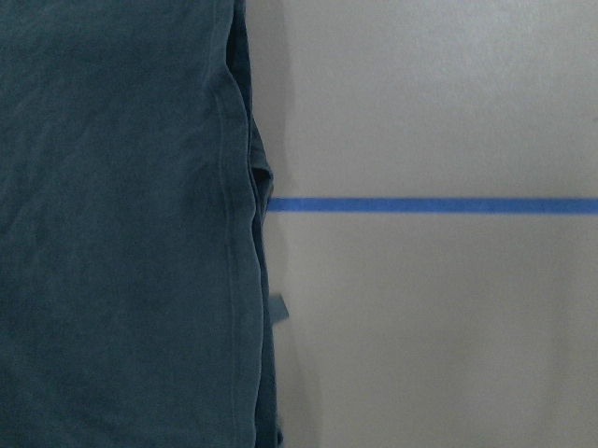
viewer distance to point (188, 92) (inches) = 12
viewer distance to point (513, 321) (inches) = 10
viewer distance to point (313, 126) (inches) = 11
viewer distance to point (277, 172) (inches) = 12
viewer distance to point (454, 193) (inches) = 11
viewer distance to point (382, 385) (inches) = 11
